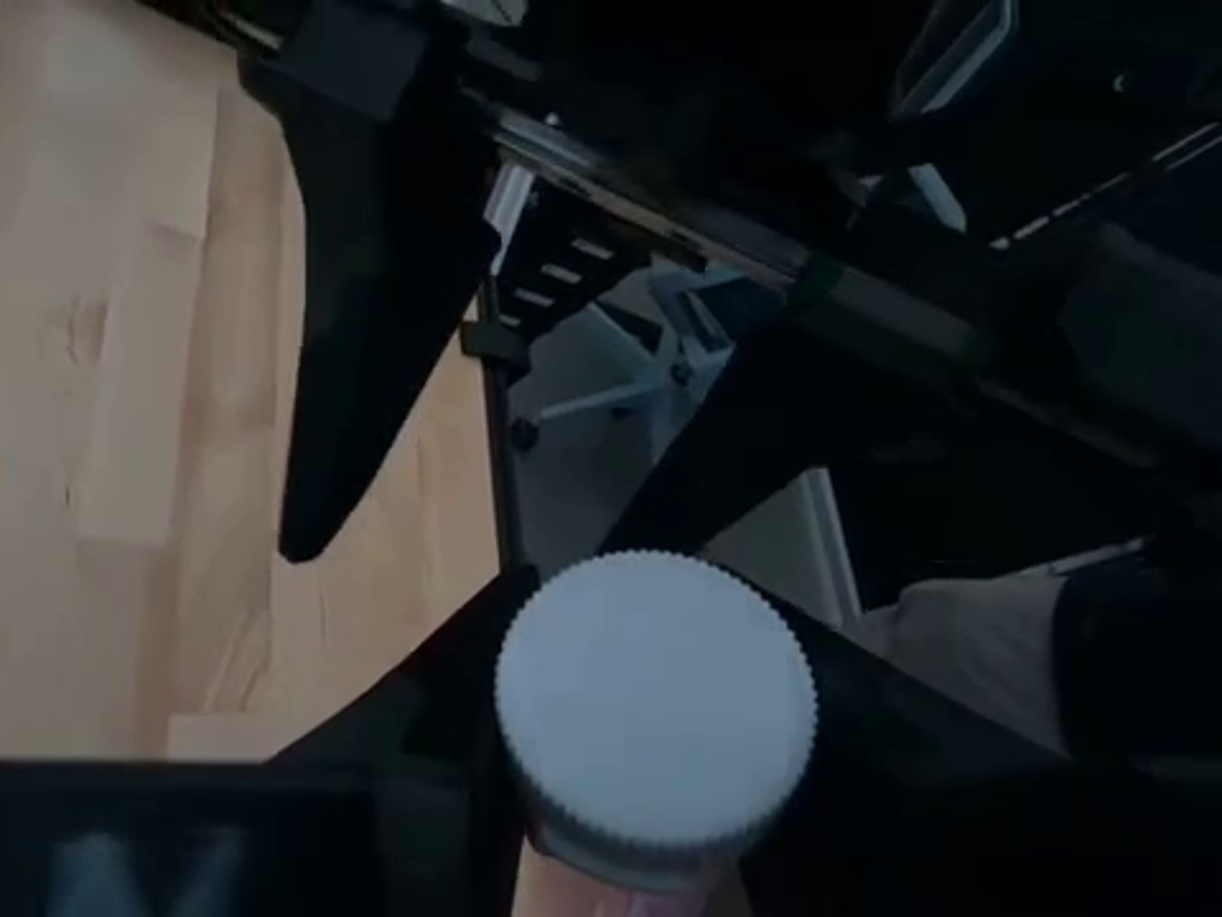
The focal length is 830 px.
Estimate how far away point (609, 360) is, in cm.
206.8
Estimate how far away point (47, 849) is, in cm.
3.4
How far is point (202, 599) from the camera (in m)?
0.402
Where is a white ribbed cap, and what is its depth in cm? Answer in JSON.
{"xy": [658, 704], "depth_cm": 6.8}
